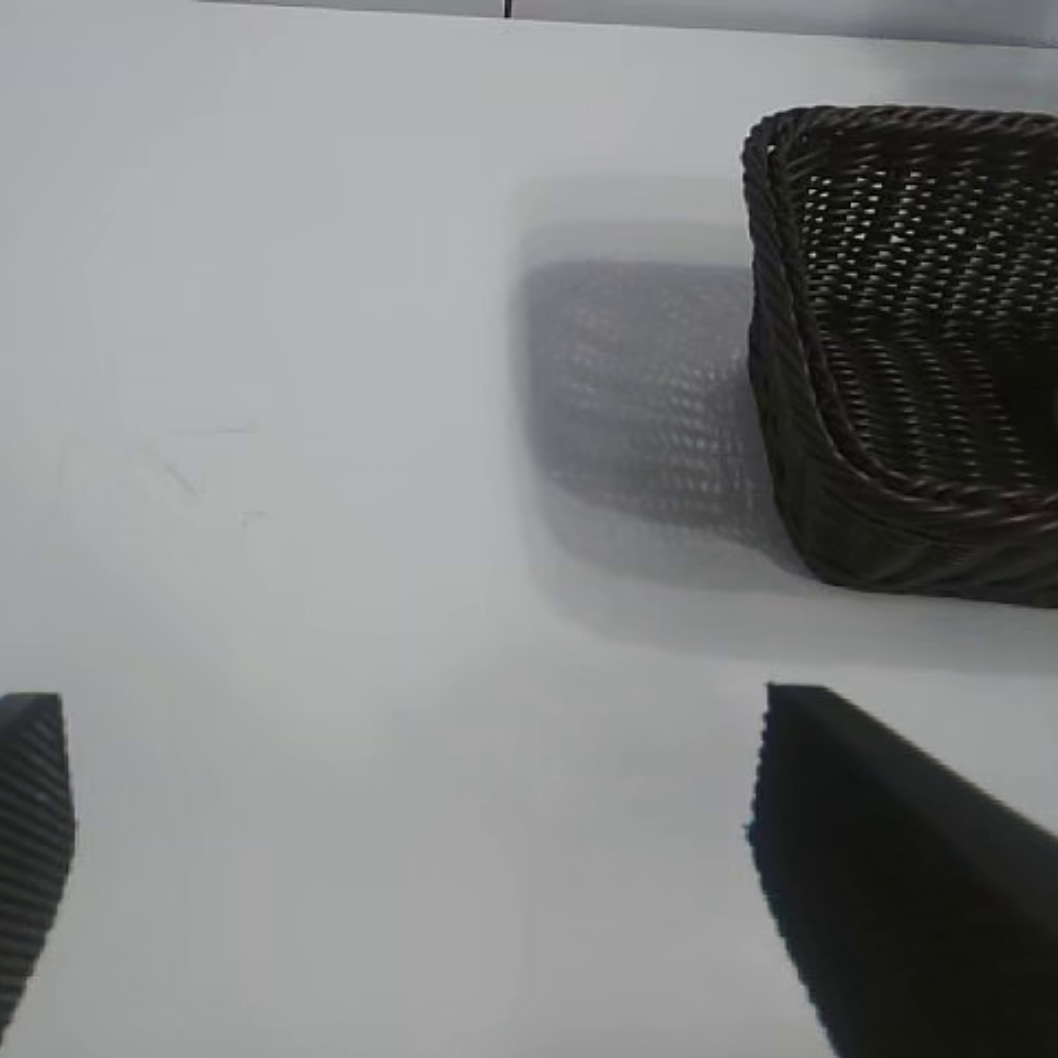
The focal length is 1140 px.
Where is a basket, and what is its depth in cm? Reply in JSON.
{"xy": [935, 243], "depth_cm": 48.4}
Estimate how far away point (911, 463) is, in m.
0.459
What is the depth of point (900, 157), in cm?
45.6
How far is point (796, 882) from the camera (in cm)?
11.8
